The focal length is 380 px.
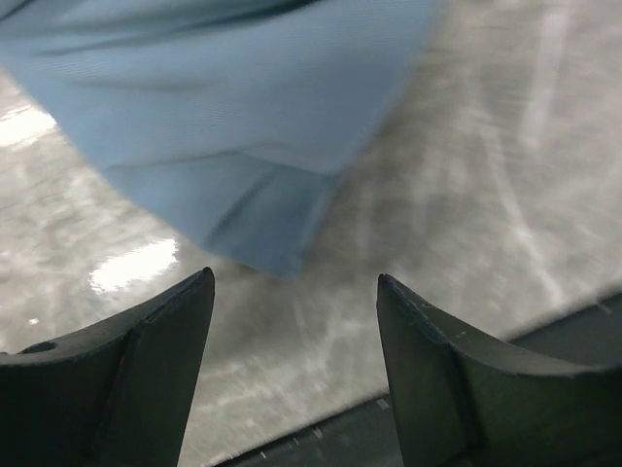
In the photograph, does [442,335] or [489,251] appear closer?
[442,335]

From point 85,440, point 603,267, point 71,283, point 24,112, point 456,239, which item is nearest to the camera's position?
point 85,440

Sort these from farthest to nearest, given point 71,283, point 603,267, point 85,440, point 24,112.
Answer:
point 603,267 → point 71,283 → point 24,112 → point 85,440

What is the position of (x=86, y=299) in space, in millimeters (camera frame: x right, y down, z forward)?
(-102, 29, 171)

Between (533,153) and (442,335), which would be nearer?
(442,335)

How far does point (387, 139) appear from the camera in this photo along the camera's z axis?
6.79 inches

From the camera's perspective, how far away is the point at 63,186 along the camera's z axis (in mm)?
156

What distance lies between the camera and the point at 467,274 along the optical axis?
0.202 meters

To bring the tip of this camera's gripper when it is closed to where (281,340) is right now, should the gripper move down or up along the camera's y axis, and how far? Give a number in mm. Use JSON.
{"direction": "down", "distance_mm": 36}

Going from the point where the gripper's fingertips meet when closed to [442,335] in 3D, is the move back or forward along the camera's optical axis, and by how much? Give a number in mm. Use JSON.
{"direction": "back", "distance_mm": 63}

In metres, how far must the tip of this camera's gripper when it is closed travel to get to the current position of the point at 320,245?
0.038

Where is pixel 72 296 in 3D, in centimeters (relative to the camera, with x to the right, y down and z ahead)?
(-10.7, 2.7, 17.0)

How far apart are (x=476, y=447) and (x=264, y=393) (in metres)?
0.155

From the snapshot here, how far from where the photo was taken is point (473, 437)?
0.063 meters

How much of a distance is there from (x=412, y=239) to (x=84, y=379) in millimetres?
156

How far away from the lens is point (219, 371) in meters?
0.194

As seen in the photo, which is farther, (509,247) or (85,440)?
(509,247)

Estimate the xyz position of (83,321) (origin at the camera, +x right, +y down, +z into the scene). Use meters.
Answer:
(-0.105, 0.040, 0.174)

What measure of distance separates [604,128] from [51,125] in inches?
9.99

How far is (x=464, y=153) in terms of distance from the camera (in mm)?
181

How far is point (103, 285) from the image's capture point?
0.171 m

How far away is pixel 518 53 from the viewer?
0.559ft

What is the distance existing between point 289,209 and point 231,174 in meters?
0.029

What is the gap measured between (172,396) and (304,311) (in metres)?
0.093

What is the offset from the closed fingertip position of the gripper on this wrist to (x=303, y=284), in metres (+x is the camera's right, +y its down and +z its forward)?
(0.003, 0.006, 0.038)

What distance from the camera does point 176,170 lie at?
15.6cm

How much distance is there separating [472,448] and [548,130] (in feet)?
0.565
